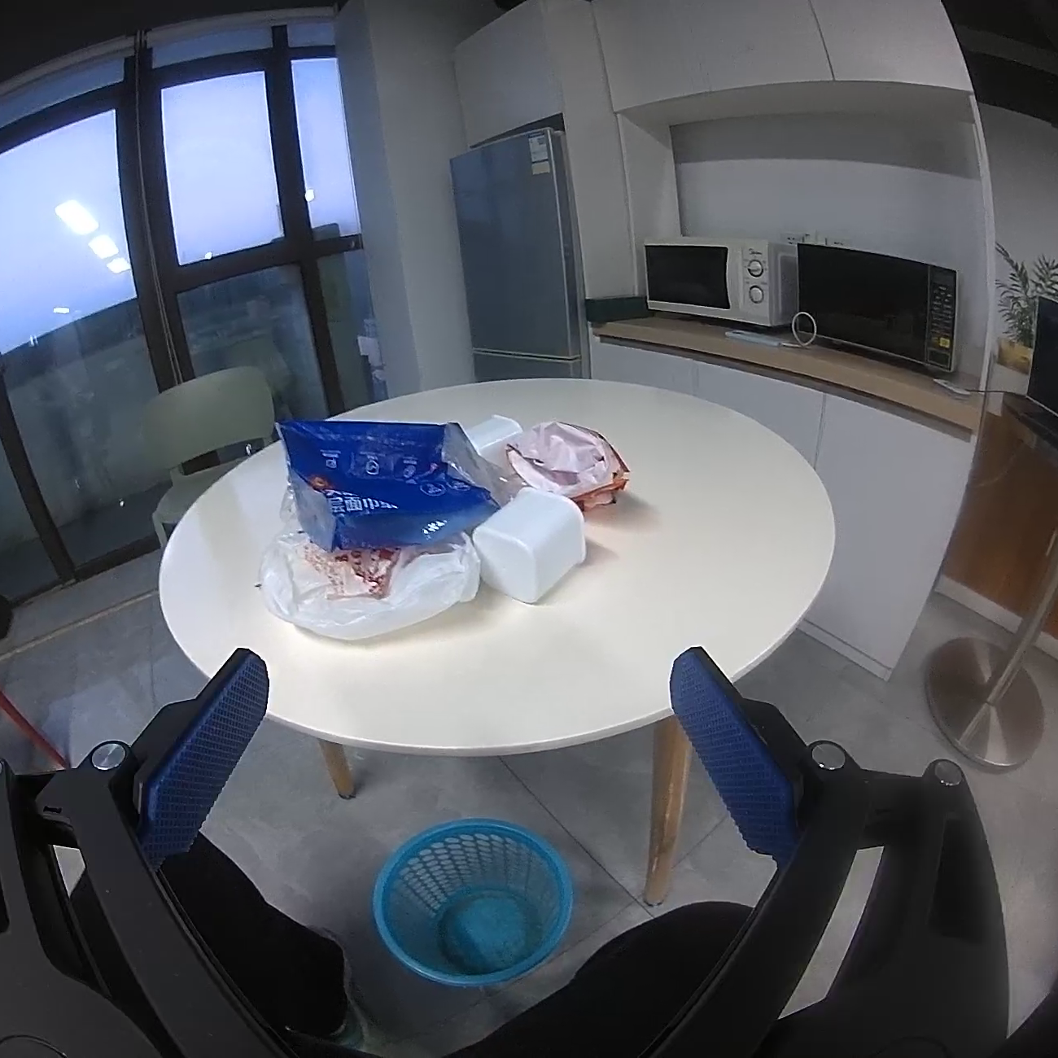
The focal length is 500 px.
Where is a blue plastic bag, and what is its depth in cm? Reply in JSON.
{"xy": [366, 483], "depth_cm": 35.2}
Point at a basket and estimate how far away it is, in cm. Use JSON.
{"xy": [474, 898], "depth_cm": 71.6}
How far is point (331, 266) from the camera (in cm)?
207.1
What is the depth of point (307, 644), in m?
0.34
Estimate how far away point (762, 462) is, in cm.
50.6
